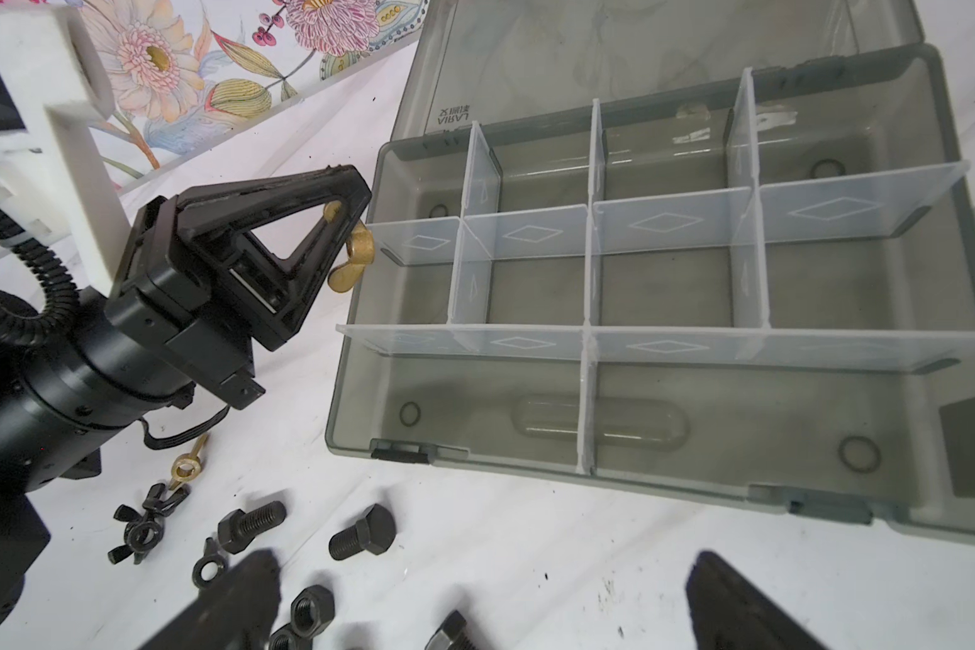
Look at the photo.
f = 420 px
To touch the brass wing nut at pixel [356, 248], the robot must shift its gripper 2.6 inches left, 1.2 inches up and 5.8 inches forward.
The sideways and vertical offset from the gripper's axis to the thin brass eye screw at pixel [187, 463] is 9.3 inches left and 5.7 inches down.
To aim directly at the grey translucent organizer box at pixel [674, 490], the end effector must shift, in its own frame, down.
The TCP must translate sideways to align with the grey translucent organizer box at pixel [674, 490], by 3.3 inches right.
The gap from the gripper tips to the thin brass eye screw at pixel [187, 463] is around 13.4 inches.
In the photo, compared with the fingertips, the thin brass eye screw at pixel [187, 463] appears higher.
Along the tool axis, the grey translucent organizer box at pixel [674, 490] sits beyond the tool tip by 3.1 inches.
